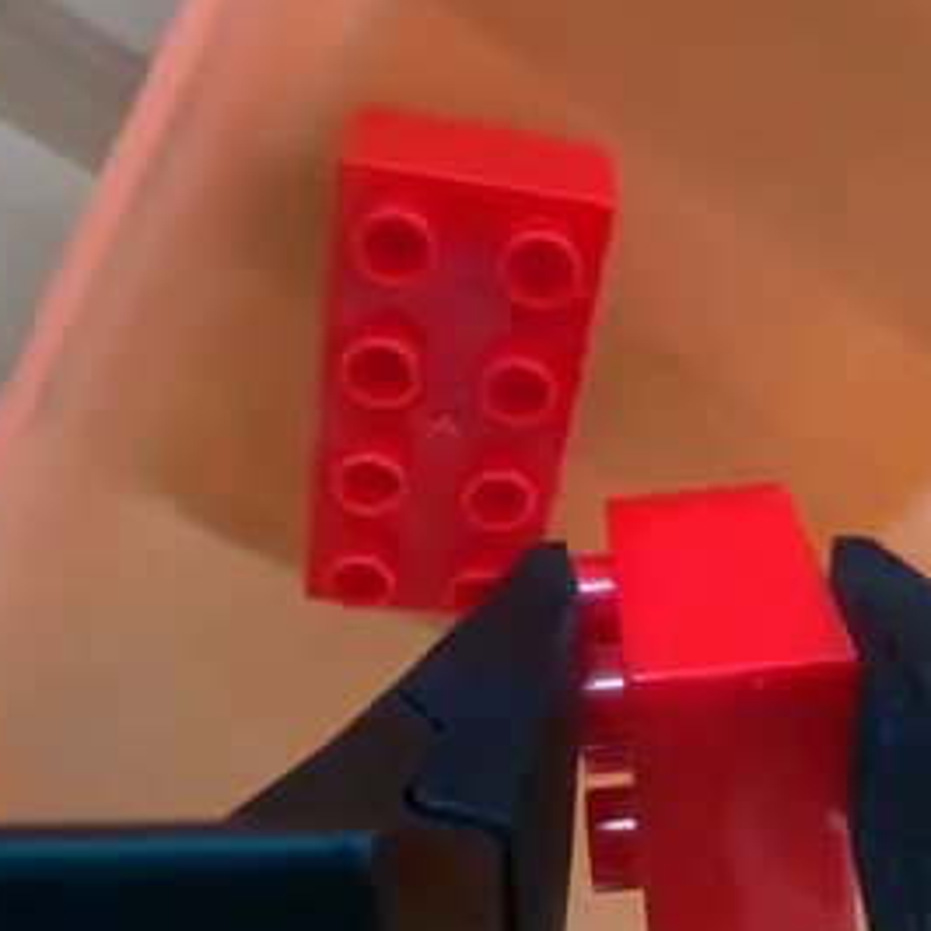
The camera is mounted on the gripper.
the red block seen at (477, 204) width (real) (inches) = 1.2
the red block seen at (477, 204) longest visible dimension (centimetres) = 6.3
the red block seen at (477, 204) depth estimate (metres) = 0.125
